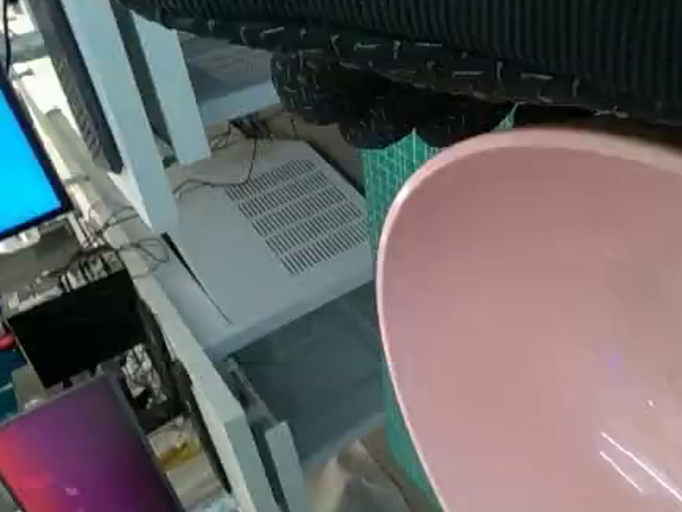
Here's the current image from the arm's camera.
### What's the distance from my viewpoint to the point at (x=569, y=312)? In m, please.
0.154 m.

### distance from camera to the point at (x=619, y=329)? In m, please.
0.154 m.

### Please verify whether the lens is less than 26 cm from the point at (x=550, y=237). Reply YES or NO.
YES.

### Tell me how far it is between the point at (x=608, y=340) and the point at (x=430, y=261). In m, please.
0.056 m.

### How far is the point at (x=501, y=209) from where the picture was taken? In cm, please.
12.3 cm.

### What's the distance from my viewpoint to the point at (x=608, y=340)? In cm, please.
15.7 cm.

